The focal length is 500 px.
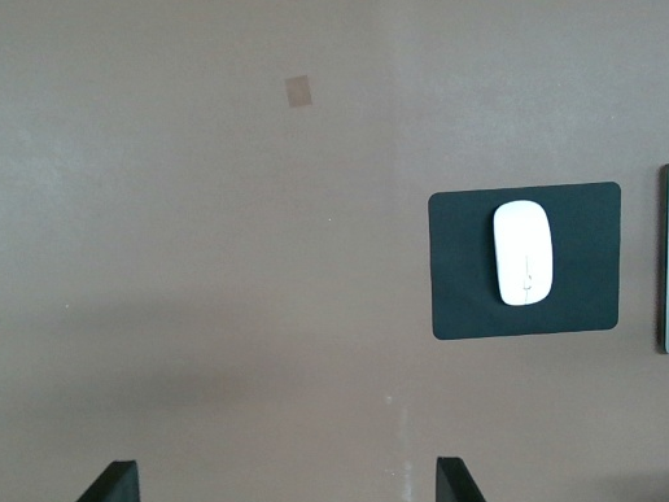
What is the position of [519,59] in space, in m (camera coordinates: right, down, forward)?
(0.189, -0.196, 0.527)

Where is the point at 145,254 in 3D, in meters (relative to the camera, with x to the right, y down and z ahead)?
(-0.206, 0.005, 0.543)

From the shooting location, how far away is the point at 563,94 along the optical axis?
533mm

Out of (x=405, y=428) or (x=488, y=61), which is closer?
(x=488, y=61)

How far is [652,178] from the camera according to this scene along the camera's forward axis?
0.544 metres

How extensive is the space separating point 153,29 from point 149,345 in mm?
335

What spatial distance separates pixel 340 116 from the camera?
1.742ft

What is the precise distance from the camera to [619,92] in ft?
1.750

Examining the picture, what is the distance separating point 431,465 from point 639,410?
247 mm

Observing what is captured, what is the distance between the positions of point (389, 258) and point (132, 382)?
322 millimetres

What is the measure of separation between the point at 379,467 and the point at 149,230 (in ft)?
1.229

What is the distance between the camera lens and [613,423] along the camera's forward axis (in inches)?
22.57

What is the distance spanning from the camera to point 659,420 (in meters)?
0.574

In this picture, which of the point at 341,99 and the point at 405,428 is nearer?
the point at 341,99

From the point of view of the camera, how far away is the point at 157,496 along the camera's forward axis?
0.572 metres

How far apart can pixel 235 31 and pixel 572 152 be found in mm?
372

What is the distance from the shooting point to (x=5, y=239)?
1.767 ft

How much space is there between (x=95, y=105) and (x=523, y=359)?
539mm

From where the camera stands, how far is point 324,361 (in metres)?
0.559

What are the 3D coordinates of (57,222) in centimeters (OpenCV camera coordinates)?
(-30.1, -3.1, 53.8)

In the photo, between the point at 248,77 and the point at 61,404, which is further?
the point at 61,404
